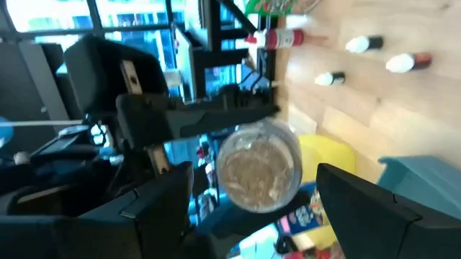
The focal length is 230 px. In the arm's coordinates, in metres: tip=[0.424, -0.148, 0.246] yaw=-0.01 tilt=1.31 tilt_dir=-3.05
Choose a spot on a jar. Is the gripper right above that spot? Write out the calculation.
Jar: at (260, 167)
Going straight down, the gripper lands at: (254, 172)
Gap right in the image ≈ 0.007 m
Gap up in the image ≈ 0.008 m
Image right, in the arm's axes = (cos(yaw), sin(yaw)) = (cos(-0.01), sin(-0.01)) = (1.000, -0.010)
Image up, in the arm's axes = (-sin(yaw), cos(yaw)) = (0.010, 1.000)
Move = gap right × image right + gap up × image up = 0.007 × (1.000, -0.010) + 0.008 × (0.010, 1.000) = (0.007, 0.008) m
Target = tip + move = (0.424, -0.148) + (0.007, 0.008) = (0.431, -0.140) m
Distance to move = √(0.007² + 0.008²) = 0.011 m
Lined up (within 0.02 m)? 0.011 < 0.02, so yes
